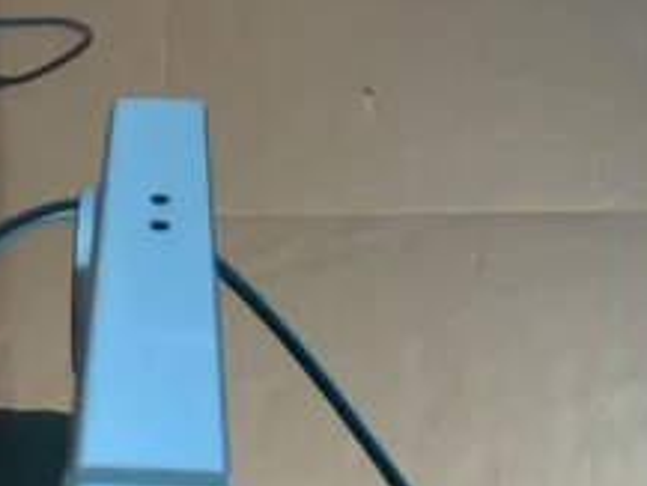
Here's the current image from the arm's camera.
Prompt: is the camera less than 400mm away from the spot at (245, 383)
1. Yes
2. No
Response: 2

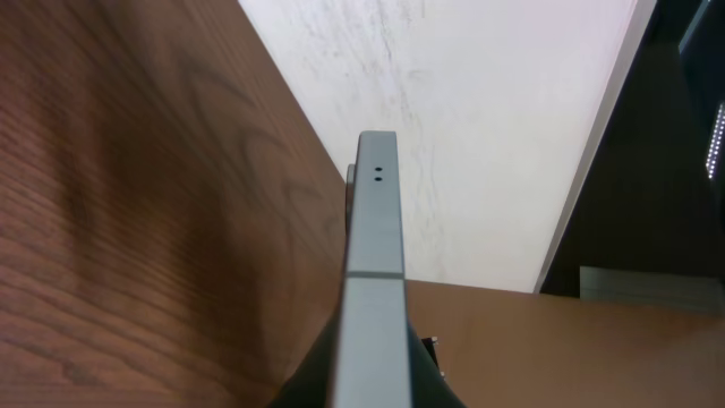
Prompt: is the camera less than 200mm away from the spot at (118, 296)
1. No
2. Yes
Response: 1

